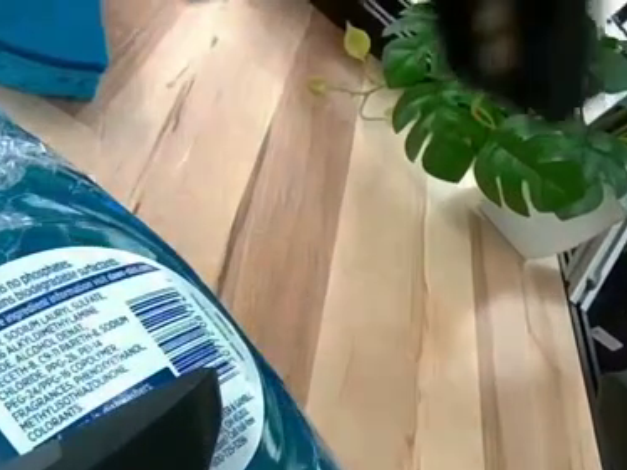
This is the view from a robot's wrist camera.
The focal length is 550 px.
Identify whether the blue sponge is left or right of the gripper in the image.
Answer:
Left.
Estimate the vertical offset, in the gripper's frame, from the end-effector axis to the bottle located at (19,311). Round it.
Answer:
Up by 2 cm.
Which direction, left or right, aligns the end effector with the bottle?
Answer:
Left.
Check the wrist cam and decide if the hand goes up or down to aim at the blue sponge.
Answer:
Up.
